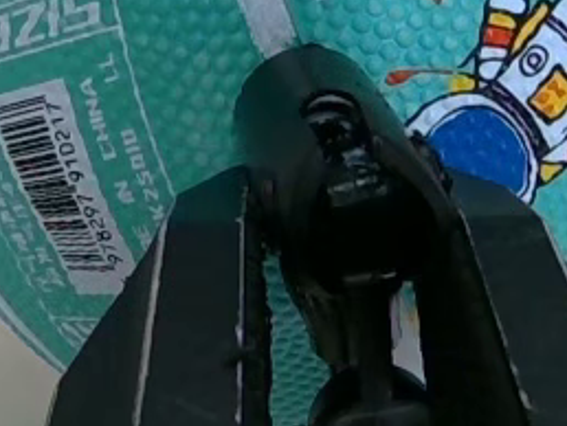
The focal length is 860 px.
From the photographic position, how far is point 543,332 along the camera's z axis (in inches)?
2.69

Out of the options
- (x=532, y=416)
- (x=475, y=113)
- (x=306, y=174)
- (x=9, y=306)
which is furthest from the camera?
(x=9, y=306)

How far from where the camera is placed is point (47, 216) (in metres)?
0.122

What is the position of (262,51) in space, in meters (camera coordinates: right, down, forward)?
(-0.003, -0.020, 0.105)

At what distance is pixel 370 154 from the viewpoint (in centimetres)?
8.8

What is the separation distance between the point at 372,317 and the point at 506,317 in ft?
0.074

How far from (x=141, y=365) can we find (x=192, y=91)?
0.161 feet

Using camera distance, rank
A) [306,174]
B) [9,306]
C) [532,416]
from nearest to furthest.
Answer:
[532,416] → [306,174] → [9,306]

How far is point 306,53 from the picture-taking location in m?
0.102

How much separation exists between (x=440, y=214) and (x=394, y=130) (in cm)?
1.1

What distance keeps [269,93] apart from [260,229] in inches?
0.72

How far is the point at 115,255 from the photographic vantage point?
0.121m

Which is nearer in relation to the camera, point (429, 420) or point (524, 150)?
point (429, 420)

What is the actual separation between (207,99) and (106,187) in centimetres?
2.0

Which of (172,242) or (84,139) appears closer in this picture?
(172,242)

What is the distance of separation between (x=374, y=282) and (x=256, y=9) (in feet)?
0.122

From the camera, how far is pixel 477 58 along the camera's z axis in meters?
0.109

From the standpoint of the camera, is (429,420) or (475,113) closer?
(429,420)

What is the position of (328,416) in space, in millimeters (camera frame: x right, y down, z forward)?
(5, 21, 92)

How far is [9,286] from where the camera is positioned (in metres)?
0.139

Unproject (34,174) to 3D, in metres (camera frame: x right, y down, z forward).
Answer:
(-0.035, -0.005, 0.119)

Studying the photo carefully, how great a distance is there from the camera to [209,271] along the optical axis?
77mm

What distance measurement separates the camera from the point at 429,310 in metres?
0.088
